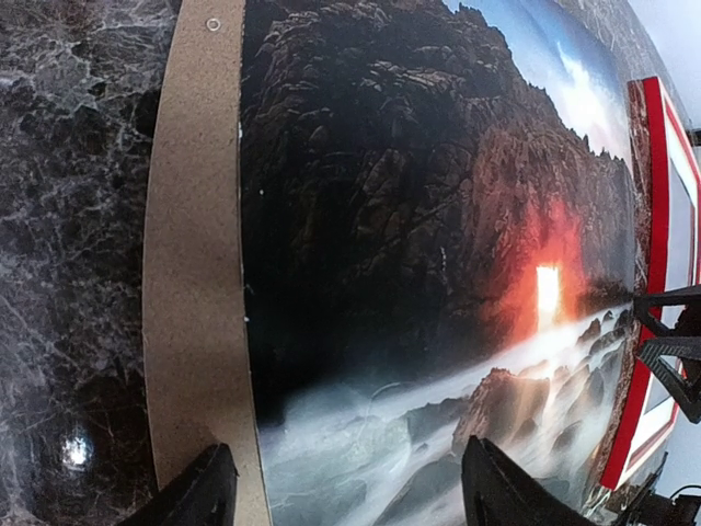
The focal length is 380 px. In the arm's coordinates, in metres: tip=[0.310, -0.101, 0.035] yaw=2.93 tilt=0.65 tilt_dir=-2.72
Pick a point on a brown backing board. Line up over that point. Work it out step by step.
Brown backing board: at (195, 356)
Going straight down, the gripper lands at: (316, 434)
Offset right in the image ≈ -0.034 m
Offset up in the image ≈ 0.031 m
Image right, in the arm's axes = (cos(yaw), sin(yaw)) = (cos(2.93), sin(2.93)) = (-0.978, 0.210)
Image up, in the arm's axes = (-sin(yaw), cos(yaw)) = (-0.210, -0.978)
Move = offset right · image right + offset up · image up = -0.034 · (-0.978, 0.210) + 0.031 · (-0.210, -0.978) = (0.027, -0.037) m
Target = tip + move = (0.310, -0.101) + (0.027, -0.037) = (0.337, -0.138) m
Distance to move = √(0.027² + (-0.037)²) = 0.046 m
Lined up to begin with (within 0.02 m)? 0.046 ≥ 0.02, so no
